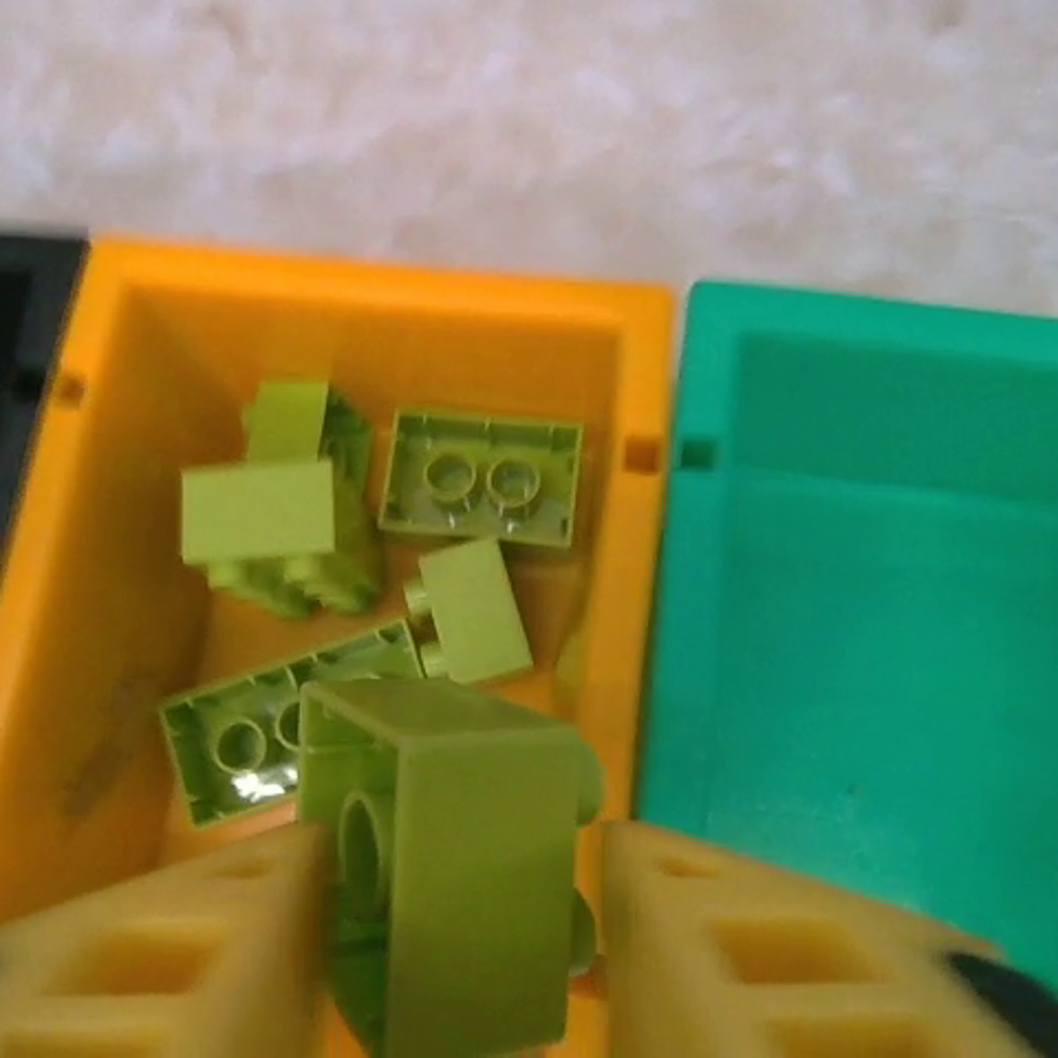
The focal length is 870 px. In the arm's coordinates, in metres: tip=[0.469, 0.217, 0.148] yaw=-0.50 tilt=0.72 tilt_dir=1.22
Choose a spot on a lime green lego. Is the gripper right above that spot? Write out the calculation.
Lime green lego: pixel (455, 878)
Going straight down, the gripper lands at: (464, 865)
Error right in the image ≈ 0.001 m
Error up in the image ≈ 0.000 m
Image right, in the arm's axes = (cos(yaw), sin(yaw)) = (cos(-0.50), sin(-0.50)) = (0.878, -0.479)
Image up, in the arm's axes = (-sin(yaw), cos(yaw)) = (0.479, 0.878)
Move = error right × image right + error up × image up = 0.001 × (0.878, -0.479) + 0.000 × (0.479, 0.878) = (0.001, 0.000) m
Target = tip + move = (0.469, 0.217) + (0.001, 0.000) = (0.470, 0.217) m
Length of the move = √(0.001² + 0.000²) = 0.001 m
Lined up (within 0.02 m)? 0.001 < 0.02, so yes
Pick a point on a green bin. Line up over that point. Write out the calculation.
Green bin: pixel (900, 574)
Going straight down, the gripper lands at: (464, 865)
Error right in the image ≈ 0.097 m
Error up in the image ≈ 0.058 m
Image right, in the arm's axes = (cos(yaw), sin(yaw)) = (cos(-0.50), sin(-0.50)) = (0.878, -0.479)
Image up, in the arm's axes = (-sin(yaw), cos(yaw)) = (0.479, 0.878)
Move = error right × image right + error up × image up = 0.097 × (0.878, -0.479) + 0.058 × (0.479, 0.878) = (0.113, 0.004) m
Target = tip + move = (0.469, 0.217) + (0.113, 0.004) = (0.582, 0.221) m
Length of the move = √(0.113² + 0.004²) = 0.113 m
Lined up before moving (within 0.02 m)? 0.113 ≥ 0.02, so no
